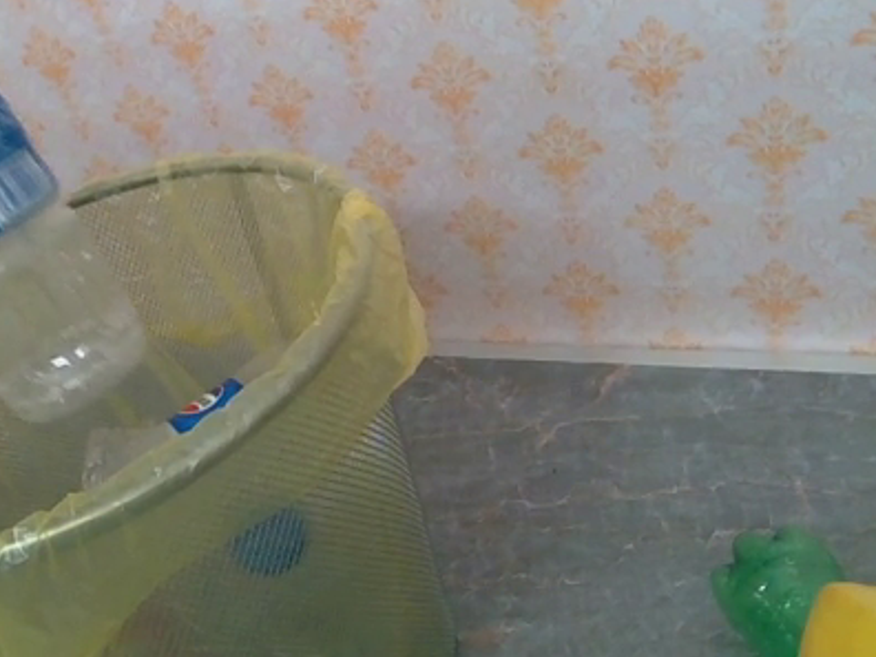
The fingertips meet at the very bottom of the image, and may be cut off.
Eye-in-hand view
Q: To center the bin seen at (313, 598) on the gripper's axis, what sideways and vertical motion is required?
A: Left: 2.2 cm and down: 17.9 cm
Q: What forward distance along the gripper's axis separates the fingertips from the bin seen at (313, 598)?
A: About 18.3 cm
